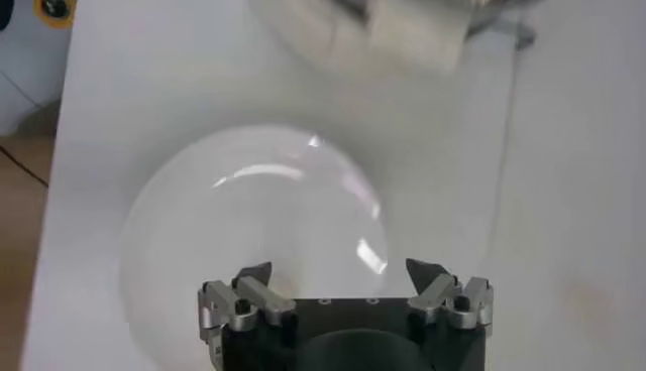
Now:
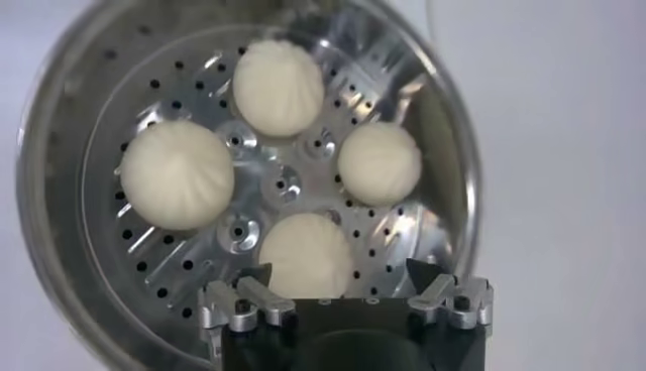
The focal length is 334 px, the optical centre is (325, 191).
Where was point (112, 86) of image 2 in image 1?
out of view
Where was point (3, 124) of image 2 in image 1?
out of view
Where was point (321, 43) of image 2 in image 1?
out of view
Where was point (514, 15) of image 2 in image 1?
out of view
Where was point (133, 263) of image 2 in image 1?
out of view
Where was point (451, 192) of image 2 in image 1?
out of view
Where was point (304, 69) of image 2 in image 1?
out of view
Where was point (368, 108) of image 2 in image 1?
out of view
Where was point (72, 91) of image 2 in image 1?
out of view
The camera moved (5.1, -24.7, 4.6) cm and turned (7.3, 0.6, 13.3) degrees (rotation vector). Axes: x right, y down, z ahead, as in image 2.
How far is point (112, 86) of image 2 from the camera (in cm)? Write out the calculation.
Same point in image 1: out of view, so can't triangulate
Estimated depth ≈ 23.6 cm
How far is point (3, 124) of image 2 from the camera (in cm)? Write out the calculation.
Same point in image 1: out of view, so can't triangulate
Estimated depth ≈ 29.5 cm
